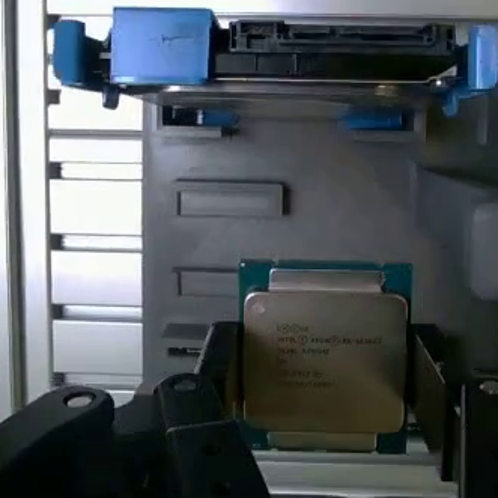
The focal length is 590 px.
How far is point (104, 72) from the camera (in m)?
0.16
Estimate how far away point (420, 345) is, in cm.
13.0
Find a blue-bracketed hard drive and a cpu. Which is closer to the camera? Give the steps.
Blue-bracketed hard drive: at (279, 54), depth ≈ 15.8 cm
Cpu: at (324, 357), depth ≈ 13.6 cm
Comparison: 13.6 < 15.8
Closer to the camera: cpu
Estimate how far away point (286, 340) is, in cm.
13.7
